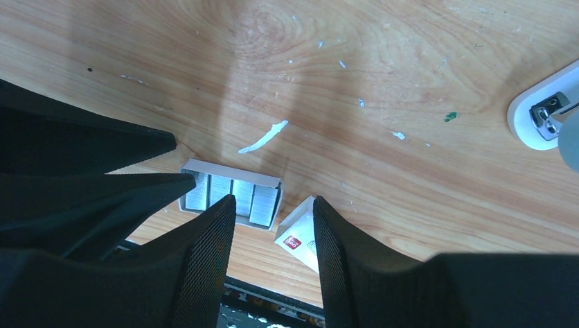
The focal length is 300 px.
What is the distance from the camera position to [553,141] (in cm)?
13.7

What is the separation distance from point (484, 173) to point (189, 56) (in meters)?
0.165

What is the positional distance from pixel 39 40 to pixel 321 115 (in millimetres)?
156

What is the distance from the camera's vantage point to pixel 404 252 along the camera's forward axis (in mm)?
185

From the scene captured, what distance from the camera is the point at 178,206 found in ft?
0.630

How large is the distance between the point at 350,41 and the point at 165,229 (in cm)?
16.5

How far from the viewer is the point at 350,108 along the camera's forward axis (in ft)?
0.495

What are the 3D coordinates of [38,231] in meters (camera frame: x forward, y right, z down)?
(0.091, -0.078, 0.021)

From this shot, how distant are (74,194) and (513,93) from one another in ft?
0.616

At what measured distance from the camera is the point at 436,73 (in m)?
0.139

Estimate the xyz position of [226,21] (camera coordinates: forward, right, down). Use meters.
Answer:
(0.141, -0.030, -0.068)

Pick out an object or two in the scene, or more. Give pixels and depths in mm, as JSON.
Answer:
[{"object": "staples", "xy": [244, 197], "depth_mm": 172}, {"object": "white stapler", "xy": [541, 116], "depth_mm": 133}, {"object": "small white tray", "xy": [230, 170], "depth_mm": 170}]

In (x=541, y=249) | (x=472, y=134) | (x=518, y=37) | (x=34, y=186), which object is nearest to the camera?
(x=34, y=186)

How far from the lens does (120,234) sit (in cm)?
13.7

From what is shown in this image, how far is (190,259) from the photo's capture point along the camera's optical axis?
7.6 centimetres

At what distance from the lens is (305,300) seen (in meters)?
0.213

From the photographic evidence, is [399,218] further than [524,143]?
Yes

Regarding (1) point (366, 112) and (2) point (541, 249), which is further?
(2) point (541, 249)
